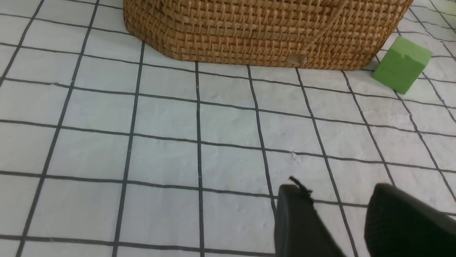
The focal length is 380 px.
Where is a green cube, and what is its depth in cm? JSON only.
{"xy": [401, 64], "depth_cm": 33.8}
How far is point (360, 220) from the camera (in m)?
0.241
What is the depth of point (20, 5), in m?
0.327
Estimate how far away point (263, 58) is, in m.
0.329
